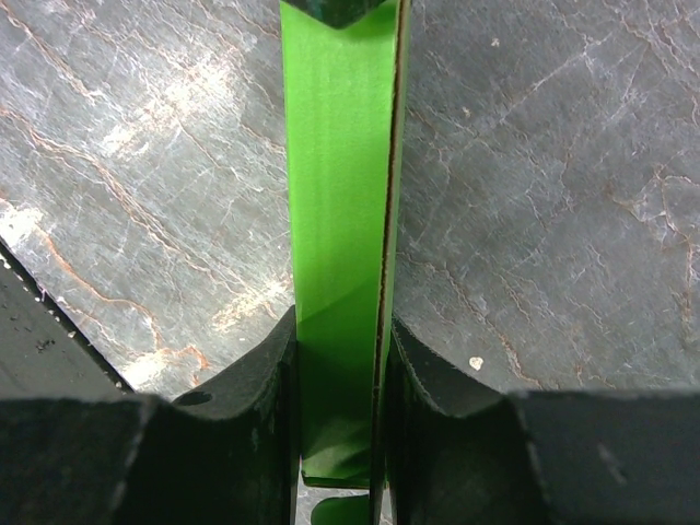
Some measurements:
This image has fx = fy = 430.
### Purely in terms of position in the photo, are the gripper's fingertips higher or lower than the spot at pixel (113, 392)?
higher

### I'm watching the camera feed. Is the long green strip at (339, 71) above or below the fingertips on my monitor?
above

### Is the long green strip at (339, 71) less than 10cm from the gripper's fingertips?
yes

